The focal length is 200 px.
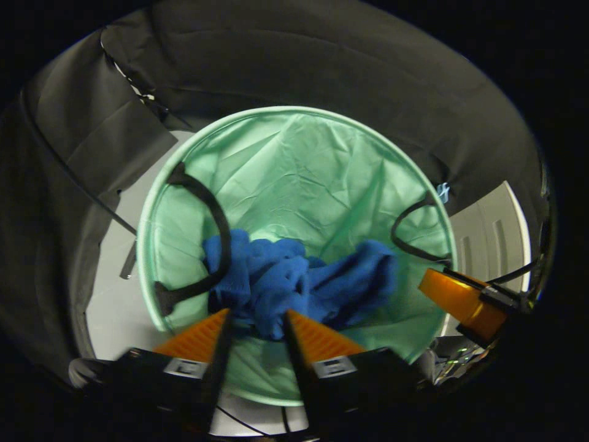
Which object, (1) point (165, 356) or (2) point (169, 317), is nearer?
(1) point (165, 356)

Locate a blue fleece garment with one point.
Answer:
[284, 277]

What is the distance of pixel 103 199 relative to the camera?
486 millimetres

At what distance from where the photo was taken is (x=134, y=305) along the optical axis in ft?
1.427

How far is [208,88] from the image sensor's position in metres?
0.515

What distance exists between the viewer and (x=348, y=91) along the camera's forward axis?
0.523 metres

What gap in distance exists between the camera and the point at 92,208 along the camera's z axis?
1.414ft

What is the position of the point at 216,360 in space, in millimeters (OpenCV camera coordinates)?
(-35, 81, 70)

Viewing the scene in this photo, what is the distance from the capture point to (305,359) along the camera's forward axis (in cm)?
7.8

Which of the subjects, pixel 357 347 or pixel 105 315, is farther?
pixel 105 315

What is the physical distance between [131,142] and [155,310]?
793mm

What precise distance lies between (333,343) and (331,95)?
74.4cm

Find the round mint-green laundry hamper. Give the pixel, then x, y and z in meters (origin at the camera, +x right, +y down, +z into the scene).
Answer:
[297,110], at (0.010, -0.154, 0.209)

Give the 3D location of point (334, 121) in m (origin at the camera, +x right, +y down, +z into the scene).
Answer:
(0.058, -0.146, 0.226)

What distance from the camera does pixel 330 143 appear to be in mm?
252

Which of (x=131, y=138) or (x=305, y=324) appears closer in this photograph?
(x=305, y=324)

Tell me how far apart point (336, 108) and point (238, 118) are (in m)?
0.603

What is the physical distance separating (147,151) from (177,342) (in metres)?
0.848

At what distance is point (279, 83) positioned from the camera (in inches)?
20.30
